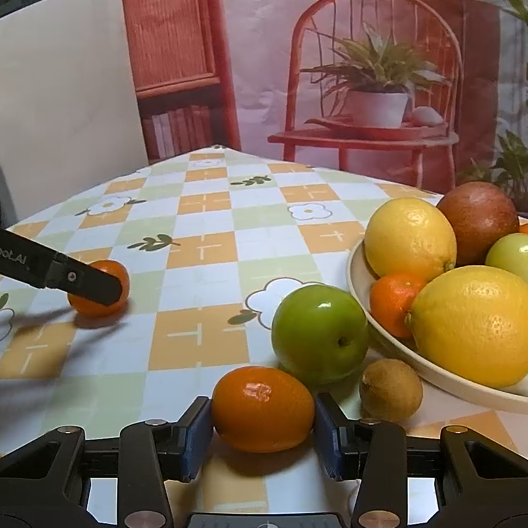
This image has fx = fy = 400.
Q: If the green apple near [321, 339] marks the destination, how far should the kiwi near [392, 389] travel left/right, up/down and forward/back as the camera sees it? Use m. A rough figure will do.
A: 0.03 metres left; 0.02 metres up; 0.02 metres forward
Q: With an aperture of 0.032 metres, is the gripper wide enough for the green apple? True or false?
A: false
